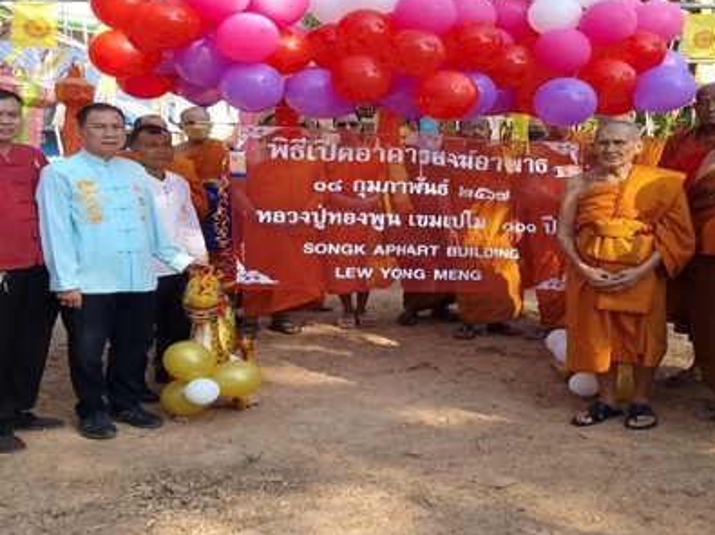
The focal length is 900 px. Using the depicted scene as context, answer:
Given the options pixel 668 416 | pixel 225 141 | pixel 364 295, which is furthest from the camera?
pixel 364 295

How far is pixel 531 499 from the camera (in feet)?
11.1

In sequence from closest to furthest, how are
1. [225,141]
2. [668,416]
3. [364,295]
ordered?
1. [668,416]
2. [225,141]
3. [364,295]

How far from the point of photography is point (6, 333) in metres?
4.09

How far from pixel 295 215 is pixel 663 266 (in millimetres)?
1944

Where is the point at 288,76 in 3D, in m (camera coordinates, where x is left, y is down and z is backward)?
(0.37, -1.02, -4.83)

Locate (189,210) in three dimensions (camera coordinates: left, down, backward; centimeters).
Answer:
(89, -30, -482)

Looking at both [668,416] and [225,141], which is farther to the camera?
[225,141]

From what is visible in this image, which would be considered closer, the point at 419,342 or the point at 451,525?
the point at 451,525

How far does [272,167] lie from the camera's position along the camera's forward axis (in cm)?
487

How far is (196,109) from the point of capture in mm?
5833

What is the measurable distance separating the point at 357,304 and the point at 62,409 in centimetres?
249

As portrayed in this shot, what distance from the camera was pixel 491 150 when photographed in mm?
5019

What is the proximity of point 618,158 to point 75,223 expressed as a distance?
8.13ft

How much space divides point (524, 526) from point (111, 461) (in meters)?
1.83

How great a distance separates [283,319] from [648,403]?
2.95 m

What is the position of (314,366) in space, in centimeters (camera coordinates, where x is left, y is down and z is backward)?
(26, 60, -551)

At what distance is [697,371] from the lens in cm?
507

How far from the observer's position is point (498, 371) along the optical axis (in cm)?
525

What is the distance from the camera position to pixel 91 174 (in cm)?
411

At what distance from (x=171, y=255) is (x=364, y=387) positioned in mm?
1357

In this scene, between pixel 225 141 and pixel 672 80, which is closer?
pixel 672 80

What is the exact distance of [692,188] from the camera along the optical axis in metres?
4.34
